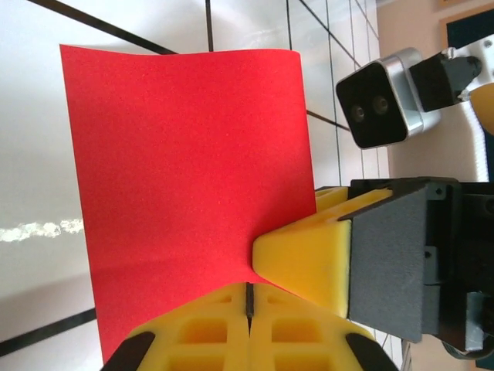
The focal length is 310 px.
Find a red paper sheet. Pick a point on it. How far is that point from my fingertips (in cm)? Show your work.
Where the fingertips would meet: pixel (250, 298), depth ≈ 9.4 cm
Red paper sheet: pixel (191, 143), depth ≈ 12.1 cm
Forward = object depth − fingertip depth = 12.1 − 9.4 = 2.7 cm
Right of the fingertips ≈ -2.3 cm
Down from the fingertips ≈ -5.2 cm
Straight-line distance = √(forward² + right² + down²) = √(2.7² + (-2.3)² + (-5.2)²) = 6.3 cm
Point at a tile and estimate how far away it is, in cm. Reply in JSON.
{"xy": [309, 35], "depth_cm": 27.9}
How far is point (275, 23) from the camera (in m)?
0.224
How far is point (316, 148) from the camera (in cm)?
27.4
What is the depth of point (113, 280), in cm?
10.6
